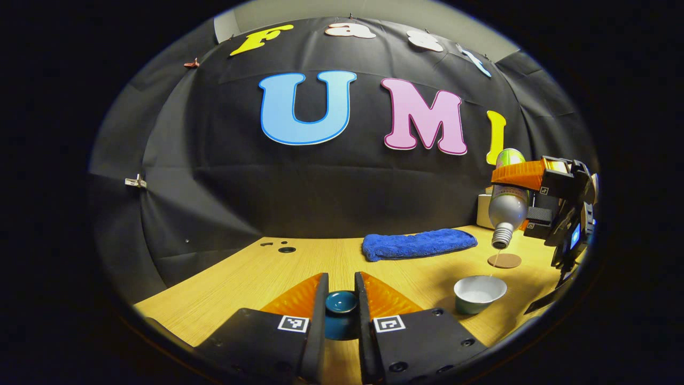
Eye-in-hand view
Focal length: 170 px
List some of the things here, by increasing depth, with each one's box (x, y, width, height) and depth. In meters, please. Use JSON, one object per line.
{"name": "blue towel", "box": [362, 228, 115, 34], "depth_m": 0.444}
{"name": "blue letter", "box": [259, 71, 97, 74], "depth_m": 0.466}
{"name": "pink letter", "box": [381, 78, 86, 77], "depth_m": 0.488}

